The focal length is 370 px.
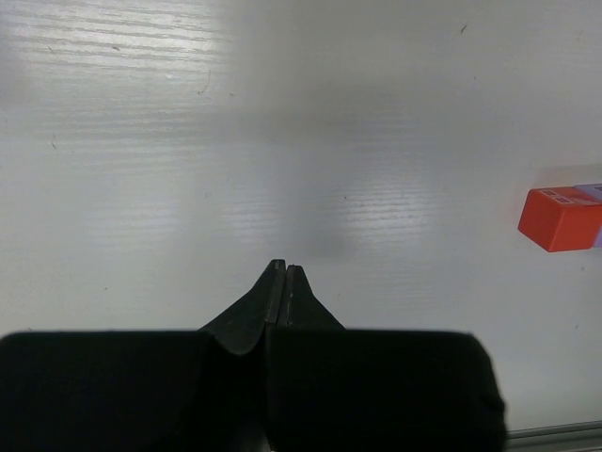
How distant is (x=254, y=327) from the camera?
0.08 m

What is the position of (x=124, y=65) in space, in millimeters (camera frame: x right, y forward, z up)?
(-82, 169, 76)

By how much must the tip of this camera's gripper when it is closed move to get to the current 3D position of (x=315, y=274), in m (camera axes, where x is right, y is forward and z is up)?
(0.016, 0.091, -0.012)

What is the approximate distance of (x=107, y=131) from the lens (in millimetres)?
182

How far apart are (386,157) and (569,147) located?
0.12 meters

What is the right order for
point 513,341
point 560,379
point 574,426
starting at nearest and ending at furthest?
point 513,341, point 560,379, point 574,426

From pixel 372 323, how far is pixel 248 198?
132 mm

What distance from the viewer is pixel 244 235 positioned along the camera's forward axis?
0.721 ft

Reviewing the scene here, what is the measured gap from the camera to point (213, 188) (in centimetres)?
20.3

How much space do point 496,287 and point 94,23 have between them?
0.29 metres

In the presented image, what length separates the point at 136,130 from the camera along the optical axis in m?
0.18

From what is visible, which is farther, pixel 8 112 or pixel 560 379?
pixel 560 379

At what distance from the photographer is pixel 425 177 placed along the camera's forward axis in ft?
0.72

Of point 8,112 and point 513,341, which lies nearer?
point 8,112

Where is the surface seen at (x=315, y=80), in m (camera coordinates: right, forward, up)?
(0.007, 0.184, 0.074)

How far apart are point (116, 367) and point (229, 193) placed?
0.18m

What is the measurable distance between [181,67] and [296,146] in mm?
68

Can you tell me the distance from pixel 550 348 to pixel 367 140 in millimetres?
256

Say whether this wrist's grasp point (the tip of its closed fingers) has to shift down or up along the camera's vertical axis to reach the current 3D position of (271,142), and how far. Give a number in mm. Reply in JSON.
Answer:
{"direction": "up", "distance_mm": 63}

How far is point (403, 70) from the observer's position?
0.615ft

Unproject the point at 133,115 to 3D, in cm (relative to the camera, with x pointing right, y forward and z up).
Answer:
(-8.2, 18.0, 5.6)

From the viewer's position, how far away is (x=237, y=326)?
0.08 metres

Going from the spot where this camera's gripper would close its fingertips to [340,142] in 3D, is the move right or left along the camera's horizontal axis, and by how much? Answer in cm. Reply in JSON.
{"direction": "right", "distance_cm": 2.8}

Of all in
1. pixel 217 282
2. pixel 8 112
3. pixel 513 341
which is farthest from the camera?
pixel 513 341

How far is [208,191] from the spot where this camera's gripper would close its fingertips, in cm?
8.0

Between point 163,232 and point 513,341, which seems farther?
point 513,341

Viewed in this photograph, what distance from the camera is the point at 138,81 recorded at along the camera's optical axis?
0.17 meters
